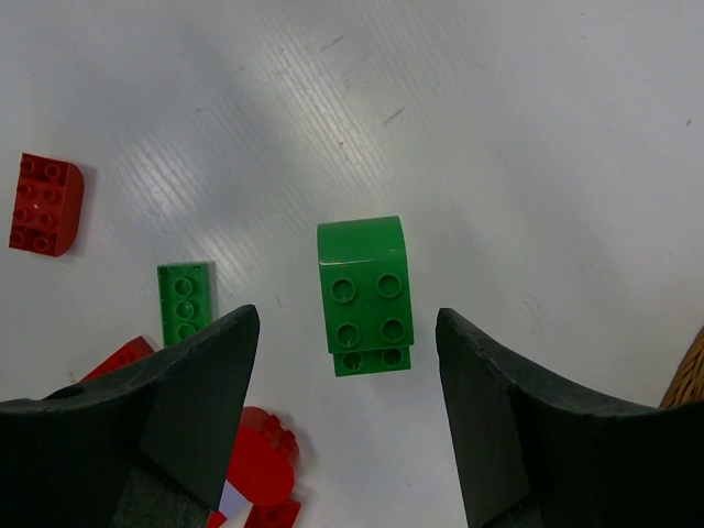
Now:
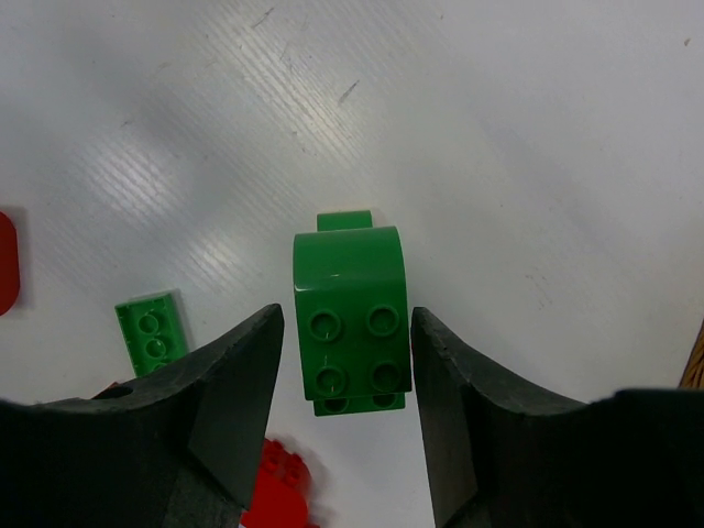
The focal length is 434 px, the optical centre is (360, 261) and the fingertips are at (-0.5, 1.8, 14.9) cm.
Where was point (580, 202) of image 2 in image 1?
[580, 245]
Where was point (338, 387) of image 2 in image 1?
[354, 340]
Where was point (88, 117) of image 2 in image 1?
[168, 99]
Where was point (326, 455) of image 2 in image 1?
[317, 437]
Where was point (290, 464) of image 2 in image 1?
[285, 438]
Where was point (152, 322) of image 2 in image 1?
[186, 286]
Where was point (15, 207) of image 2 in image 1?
[89, 166]
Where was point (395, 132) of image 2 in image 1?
[427, 157]
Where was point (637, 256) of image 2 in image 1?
[625, 300]
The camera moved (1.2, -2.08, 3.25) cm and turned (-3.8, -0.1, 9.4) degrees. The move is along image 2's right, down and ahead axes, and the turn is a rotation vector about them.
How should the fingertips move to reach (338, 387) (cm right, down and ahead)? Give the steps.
In image 1: (354, 340)
Lens distortion: small
With the camera's turn undone = (354, 340) rotated by (3.8, 0.1, -9.4) degrees = (365, 311)
Shift in y = 311 - 387 = -76 px
Pixels from centre = 311 - 261 = 50 px
Depth = (focal length × move down - pixels from centre × move ahead) / shift = (434 × (-2.08) - 50 × 3.25) / (-76) = (-902.72 - 162.5) / (-76) = -1065.22 / (-76) = 14.0 cm
Right of the camera = (x - centre x) × depth / focal length = (338 - 360) × 14.0 / 434 = -0.7 cm
Down from the camera = (y - centre y) × depth / focal length = (387 - 261) × 14.0 / 434 = 4.1 cm
Offset = (right, down, depth) - fingertips = (-0.7, 4.1, 14.0) - (-0.5, 1.8, 14.9) = (-0.2, 2.3, -0.9) cm
Would the fingertips close on that exact spot? yes
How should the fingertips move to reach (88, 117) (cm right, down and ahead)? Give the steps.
In image 1: (168, 99)
Lens distortion: small
With the camera's turn undone = (168, 99) rotated by (3.8, 0.1, -9.4) degrees = (137, 100)
Shift in x = 137 - 88 = 49 px
Pixels from centre = 137 - 360 = -223 px
Depth = (focal length × move right - pixels from centre × move ahead) / shift = (434 × 1.2 - (-223) × 3.25) / 49 = (520.8 - (-724.75)) / 49 = 1245.55 / 49 = 25.4 cm
Right of the camera ≈ -16.1 cm
Down from the camera ≈ -8.6 cm
Offset = (right, down, depth) - fingertips = (-16.1, -8.6, 25.4) - (-0.5, 1.8, 14.9) = (-15.6, -10.4, 10.5) cm
Would the fingertips close on that exact spot? no
